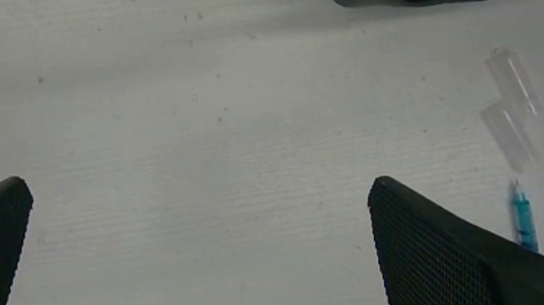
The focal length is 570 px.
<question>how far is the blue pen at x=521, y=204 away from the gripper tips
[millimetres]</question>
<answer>about 266 millimeters</answer>
